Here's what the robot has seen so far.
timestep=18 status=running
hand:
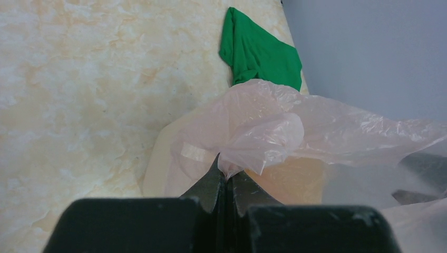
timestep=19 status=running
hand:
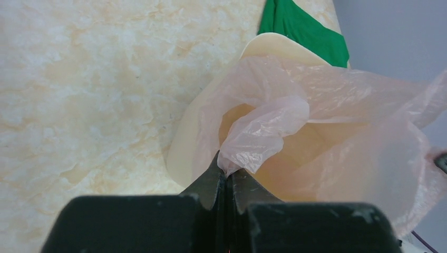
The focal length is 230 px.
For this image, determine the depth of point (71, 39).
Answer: Somewhere near 39.9cm.
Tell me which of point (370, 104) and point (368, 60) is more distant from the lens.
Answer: That would be point (368, 60).
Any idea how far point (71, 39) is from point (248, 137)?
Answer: It's about 42.8cm.
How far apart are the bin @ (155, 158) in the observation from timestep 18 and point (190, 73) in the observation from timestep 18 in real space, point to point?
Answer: Just about 22.5cm.
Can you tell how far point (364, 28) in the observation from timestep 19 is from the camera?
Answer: Roughly 73.9cm.
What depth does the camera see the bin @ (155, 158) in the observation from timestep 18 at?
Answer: Around 44.1cm.
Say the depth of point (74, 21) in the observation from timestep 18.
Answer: Roughly 42.3cm.
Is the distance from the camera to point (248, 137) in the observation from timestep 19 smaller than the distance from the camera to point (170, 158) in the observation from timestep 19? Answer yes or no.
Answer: yes
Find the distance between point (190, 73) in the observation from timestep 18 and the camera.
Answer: Roughly 55.0cm.
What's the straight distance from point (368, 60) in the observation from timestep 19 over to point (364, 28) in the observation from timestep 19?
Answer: That's roughly 10.5cm.
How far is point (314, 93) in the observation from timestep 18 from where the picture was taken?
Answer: It's about 85.1cm away.
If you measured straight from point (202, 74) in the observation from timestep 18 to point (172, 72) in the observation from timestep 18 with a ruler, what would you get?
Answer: Around 7.9cm, point to point.
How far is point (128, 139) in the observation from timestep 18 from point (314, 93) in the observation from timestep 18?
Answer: It comes to 67.6cm.
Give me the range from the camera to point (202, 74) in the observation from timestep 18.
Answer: Looks like 56.8cm.
